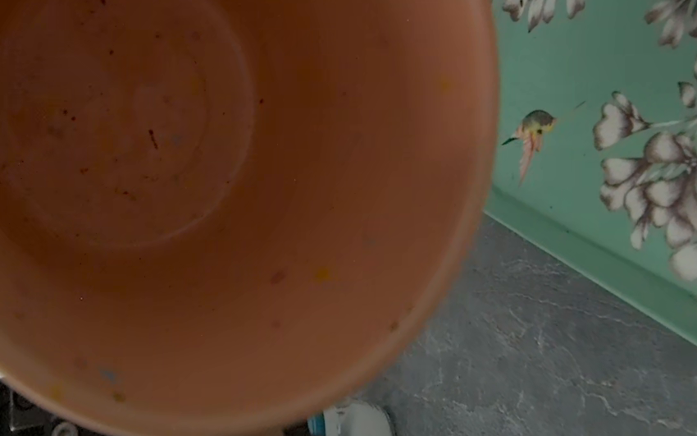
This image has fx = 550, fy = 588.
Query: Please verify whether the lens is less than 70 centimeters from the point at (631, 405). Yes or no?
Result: yes
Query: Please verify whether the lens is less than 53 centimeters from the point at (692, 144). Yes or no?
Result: yes
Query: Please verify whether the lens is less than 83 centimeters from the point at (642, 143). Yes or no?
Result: yes
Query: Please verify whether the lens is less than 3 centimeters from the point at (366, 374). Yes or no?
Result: no
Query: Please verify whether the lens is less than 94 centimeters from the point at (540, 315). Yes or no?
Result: yes
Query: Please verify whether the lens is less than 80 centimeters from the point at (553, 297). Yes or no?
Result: yes
